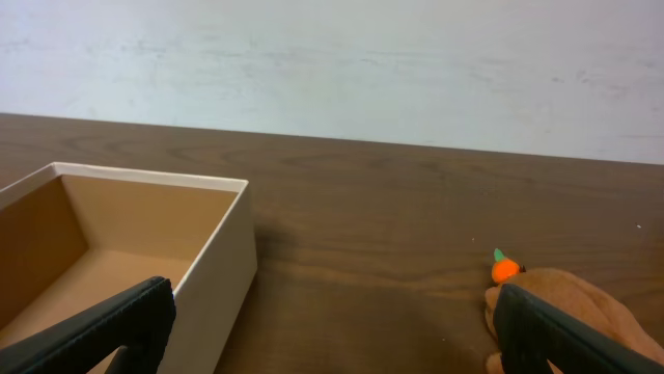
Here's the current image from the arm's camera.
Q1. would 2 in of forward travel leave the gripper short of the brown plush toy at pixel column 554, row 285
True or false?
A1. True

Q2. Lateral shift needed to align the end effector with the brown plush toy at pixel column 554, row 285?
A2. Right 6.5 in

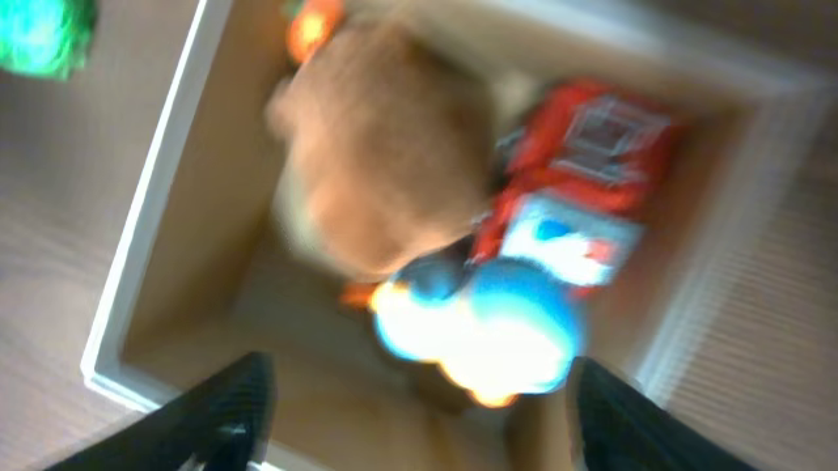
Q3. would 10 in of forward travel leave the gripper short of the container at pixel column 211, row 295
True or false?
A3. False

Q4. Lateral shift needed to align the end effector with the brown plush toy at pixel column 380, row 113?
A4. Left 0.6 in

